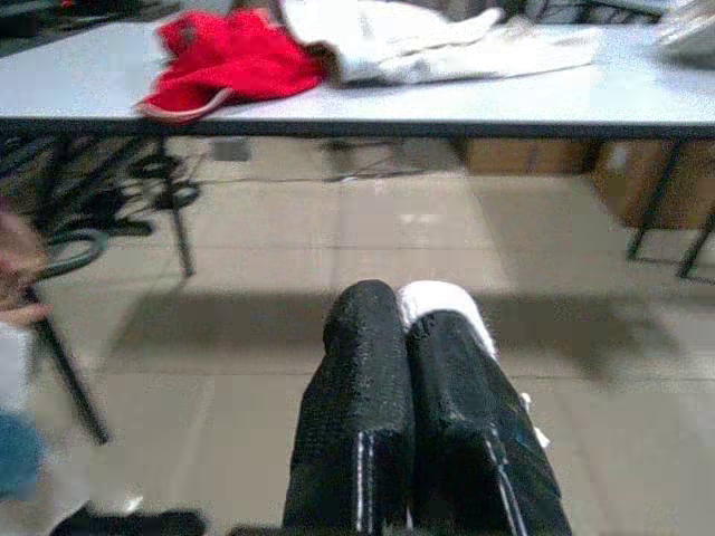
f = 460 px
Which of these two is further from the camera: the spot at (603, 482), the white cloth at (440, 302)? the spot at (603, 482)
